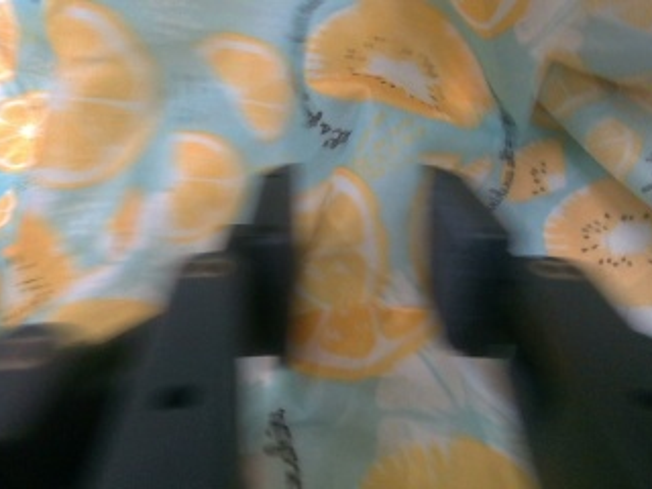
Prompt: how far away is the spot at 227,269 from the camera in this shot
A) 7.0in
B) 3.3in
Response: B

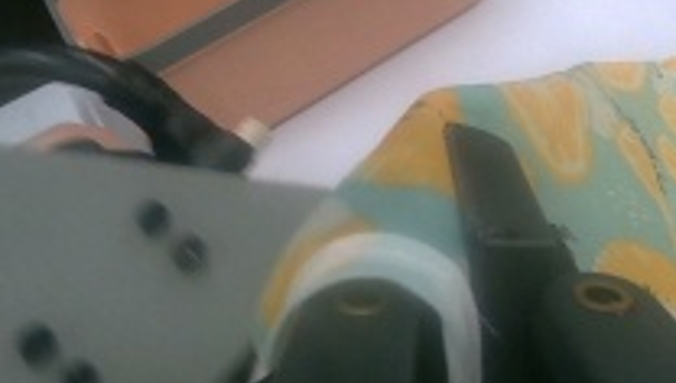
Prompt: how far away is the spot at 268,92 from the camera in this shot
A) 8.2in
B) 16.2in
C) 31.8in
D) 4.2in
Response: B

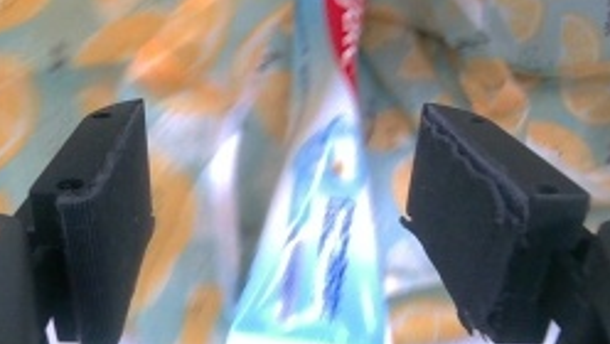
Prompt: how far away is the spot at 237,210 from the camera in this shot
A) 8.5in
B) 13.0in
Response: A

